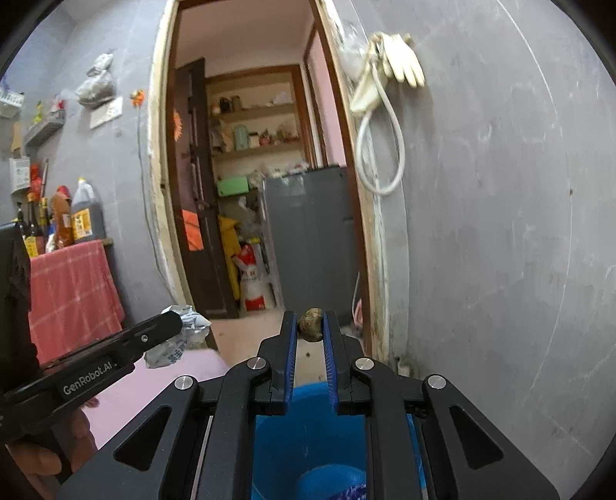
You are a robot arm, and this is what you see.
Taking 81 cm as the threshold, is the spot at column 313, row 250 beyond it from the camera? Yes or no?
Yes.
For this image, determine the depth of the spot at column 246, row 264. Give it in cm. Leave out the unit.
164.5
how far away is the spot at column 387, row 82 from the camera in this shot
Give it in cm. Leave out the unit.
56.9
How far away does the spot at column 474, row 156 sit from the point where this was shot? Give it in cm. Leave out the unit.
40.5
